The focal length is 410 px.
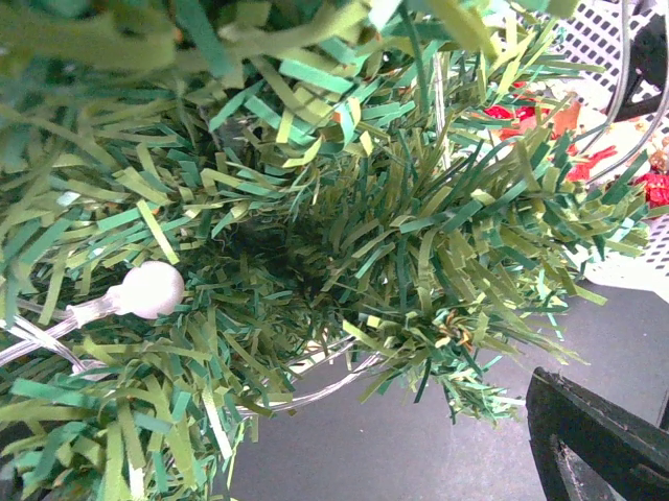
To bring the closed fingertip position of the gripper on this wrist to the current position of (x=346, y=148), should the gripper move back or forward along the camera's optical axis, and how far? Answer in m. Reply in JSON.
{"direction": "back", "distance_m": 0.020}

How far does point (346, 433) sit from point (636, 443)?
0.313 metres

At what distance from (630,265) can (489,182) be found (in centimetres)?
31.2

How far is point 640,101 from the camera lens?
0.383 m

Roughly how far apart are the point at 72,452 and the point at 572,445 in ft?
0.293

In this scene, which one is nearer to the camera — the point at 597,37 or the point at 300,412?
the point at 300,412

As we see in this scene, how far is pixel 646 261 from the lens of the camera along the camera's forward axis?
1.248 ft

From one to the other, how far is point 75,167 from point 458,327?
67mm

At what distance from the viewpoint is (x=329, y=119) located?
6.5 cm

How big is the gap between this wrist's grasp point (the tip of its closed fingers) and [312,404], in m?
0.274

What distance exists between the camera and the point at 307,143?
0.066 m

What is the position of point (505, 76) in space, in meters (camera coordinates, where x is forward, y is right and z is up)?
(0.116, 0.048, 0.050)

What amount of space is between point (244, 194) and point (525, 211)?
0.170ft

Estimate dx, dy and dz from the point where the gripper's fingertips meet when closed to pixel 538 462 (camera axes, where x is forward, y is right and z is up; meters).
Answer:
(-0.007, 0.043, -0.013)

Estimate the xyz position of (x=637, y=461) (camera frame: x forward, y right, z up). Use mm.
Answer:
(60, 45, -31)

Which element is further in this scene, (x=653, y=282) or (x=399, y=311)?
(x=653, y=282)

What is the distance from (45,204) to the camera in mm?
63

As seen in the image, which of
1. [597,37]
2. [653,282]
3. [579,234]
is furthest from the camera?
[597,37]

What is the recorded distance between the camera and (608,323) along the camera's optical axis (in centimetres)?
39.7

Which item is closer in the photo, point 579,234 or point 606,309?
point 579,234

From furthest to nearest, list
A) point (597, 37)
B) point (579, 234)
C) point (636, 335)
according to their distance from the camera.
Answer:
point (597, 37) → point (636, 335) → point (579, 234)

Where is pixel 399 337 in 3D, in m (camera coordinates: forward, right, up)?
(0.073, 0.011, -0.015)

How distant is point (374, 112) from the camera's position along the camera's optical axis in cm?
7.7

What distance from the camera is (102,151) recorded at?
2.43 inches

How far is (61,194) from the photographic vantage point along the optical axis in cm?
6.5

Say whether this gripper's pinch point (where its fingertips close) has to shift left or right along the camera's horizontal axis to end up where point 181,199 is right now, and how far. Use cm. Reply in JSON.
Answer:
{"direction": "left", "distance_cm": 3.2}
